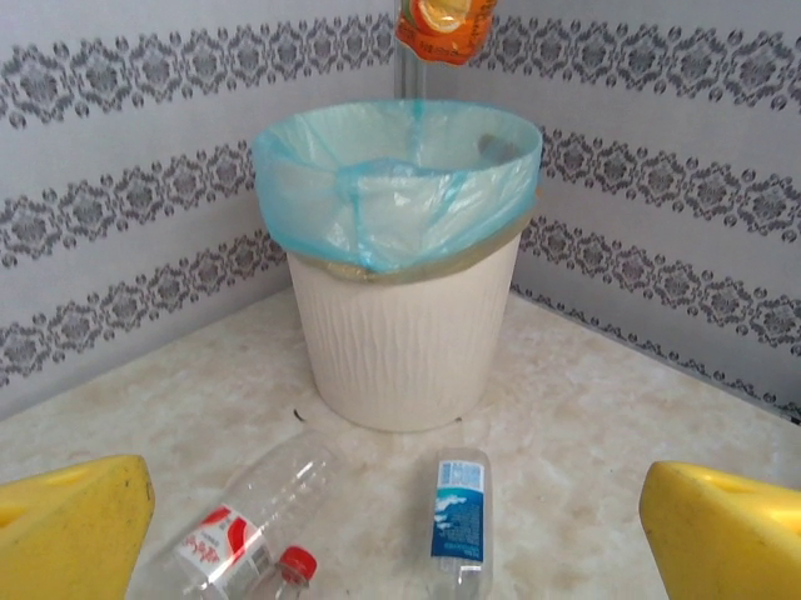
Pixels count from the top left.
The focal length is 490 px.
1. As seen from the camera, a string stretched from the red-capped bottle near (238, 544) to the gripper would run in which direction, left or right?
right
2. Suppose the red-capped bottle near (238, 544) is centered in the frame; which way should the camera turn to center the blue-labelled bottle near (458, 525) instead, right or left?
right
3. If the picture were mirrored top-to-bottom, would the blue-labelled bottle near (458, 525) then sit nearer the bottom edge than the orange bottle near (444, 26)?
no
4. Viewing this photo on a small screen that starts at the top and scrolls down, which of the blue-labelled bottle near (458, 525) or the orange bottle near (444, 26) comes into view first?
the orange bottle
